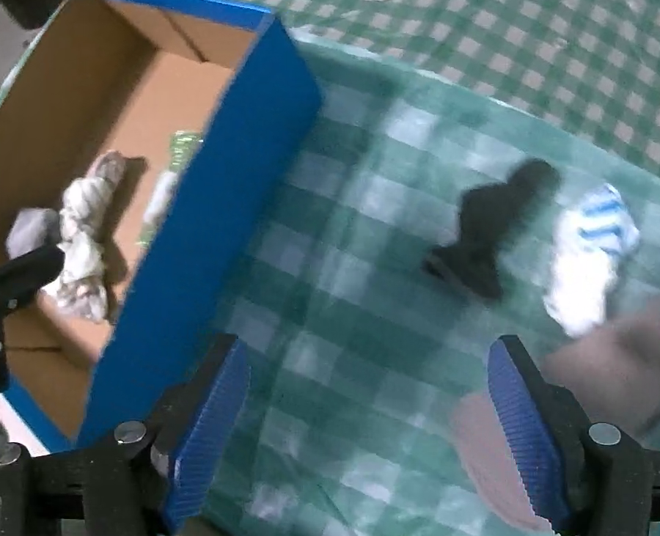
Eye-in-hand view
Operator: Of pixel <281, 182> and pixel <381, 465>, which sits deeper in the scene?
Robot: pixel <281, 182>
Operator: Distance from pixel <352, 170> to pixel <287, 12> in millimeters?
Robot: 604
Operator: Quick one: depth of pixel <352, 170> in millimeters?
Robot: 319
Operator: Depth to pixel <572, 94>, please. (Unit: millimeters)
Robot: 601
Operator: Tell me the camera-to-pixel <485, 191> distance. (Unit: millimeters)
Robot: 266
